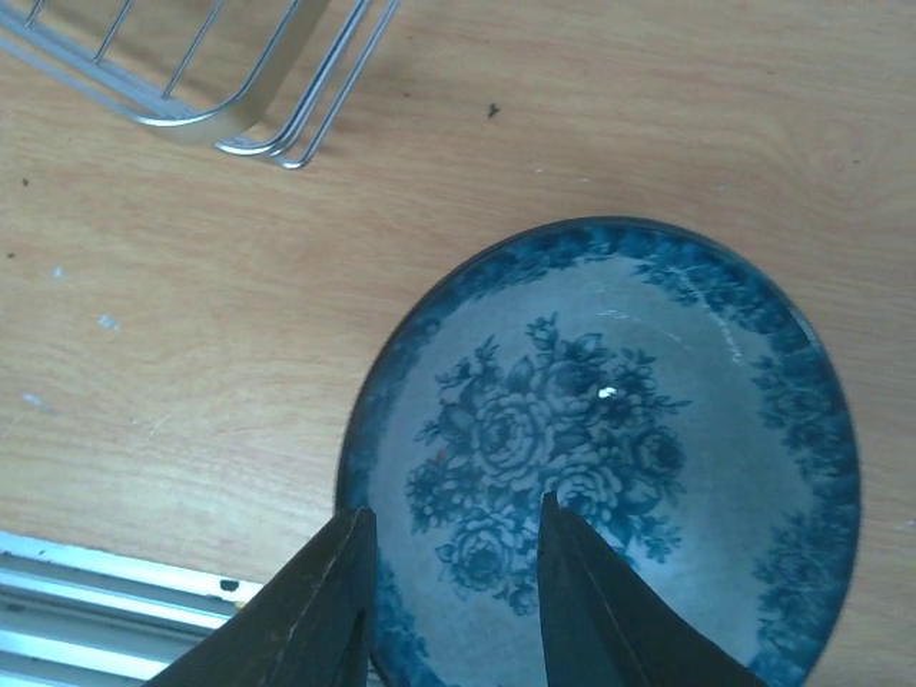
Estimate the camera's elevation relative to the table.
236 millimetres
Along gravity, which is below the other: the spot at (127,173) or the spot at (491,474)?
the spot at (127,173)
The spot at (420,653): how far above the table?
106 millimetres
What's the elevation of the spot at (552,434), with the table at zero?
75 millimetres
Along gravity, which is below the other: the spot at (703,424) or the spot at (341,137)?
the spot at (341,137)
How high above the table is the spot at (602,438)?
74 millimetres
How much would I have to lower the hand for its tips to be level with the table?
141 millimetres
